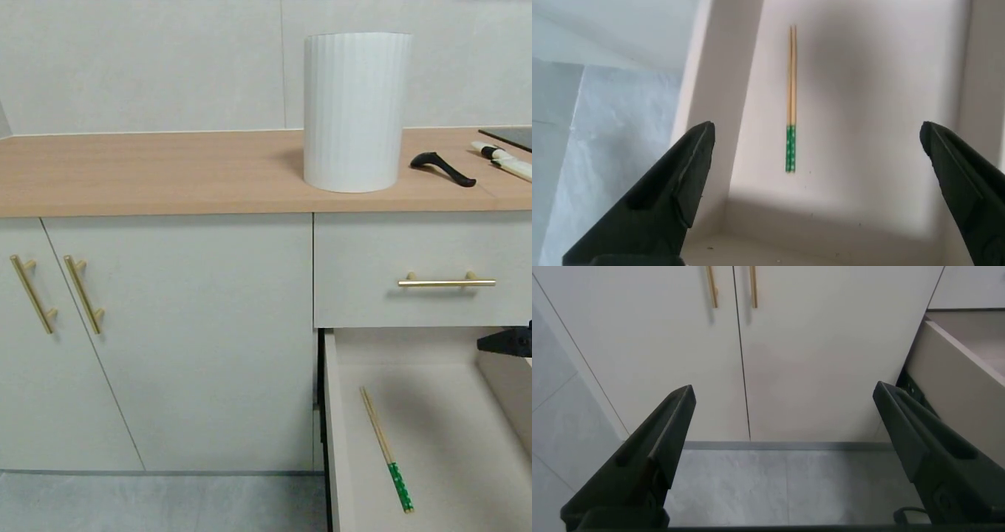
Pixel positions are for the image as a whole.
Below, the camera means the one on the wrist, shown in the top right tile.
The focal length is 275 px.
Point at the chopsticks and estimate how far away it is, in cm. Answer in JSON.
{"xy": [790, 94], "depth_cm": 45.3}
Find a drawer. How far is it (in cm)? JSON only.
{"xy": [718, 94], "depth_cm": 40.3}
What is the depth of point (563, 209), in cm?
101.9
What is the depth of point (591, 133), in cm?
99.0
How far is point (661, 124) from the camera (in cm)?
91.2
